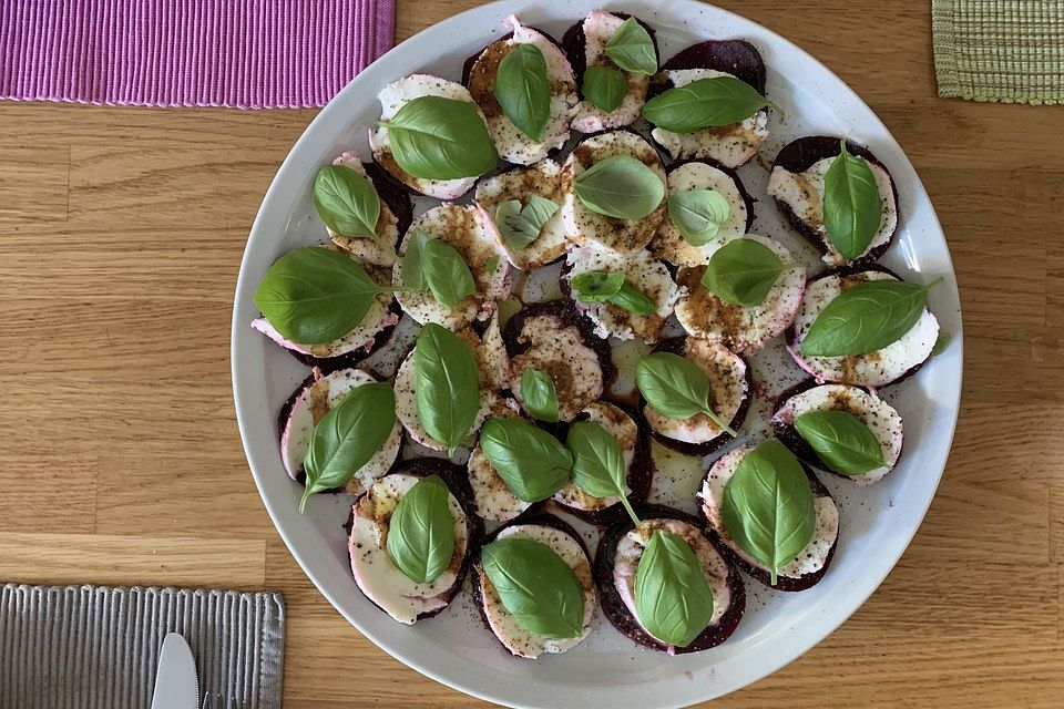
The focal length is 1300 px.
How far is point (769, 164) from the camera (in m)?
0.564
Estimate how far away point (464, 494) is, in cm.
55.4
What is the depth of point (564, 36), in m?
0.557
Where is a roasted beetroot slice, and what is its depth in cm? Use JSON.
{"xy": [622, 609], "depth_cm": 55.8}
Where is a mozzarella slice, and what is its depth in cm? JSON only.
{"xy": [379, 562], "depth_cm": 54.7}
